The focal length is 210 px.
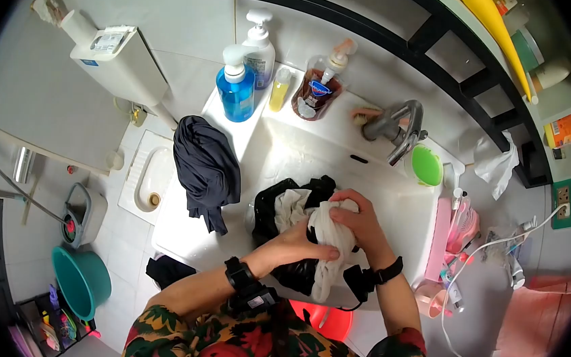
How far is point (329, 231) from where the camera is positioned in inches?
12.11

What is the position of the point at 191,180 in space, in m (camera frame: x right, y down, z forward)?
(-0.167, 0.004, 0.344)

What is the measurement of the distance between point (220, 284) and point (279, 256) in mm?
98

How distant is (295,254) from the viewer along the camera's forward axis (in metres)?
0.292

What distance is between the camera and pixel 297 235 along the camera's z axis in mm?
316

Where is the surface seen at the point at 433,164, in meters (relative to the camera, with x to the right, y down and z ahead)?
(0.434, -0.039, 0.499)

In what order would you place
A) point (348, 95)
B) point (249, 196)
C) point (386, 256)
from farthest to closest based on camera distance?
point (249, 196) → point (348, 95) → point (386, 256)

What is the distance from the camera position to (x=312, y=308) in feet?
3.152

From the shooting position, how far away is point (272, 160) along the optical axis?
570 millimetres

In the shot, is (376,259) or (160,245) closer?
(376,259)

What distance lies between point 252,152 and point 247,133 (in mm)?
59

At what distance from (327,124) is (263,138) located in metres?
0.158

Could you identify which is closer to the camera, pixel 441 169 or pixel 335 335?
pixel 441 169

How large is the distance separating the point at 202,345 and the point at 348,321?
2.674ft

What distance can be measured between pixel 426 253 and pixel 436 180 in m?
0.220

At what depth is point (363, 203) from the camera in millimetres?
335

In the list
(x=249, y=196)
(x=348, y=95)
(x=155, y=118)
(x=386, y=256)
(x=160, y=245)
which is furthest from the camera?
(x=155, y=118)

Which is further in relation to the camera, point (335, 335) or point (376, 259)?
point (335, 335)

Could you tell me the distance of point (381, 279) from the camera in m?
0.302

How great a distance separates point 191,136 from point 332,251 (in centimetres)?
32.3

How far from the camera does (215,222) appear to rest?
38.6 centimetres

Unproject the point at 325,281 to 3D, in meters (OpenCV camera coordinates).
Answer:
(0.062, 0.160, 0.290)

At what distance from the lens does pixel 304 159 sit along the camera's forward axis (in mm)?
588
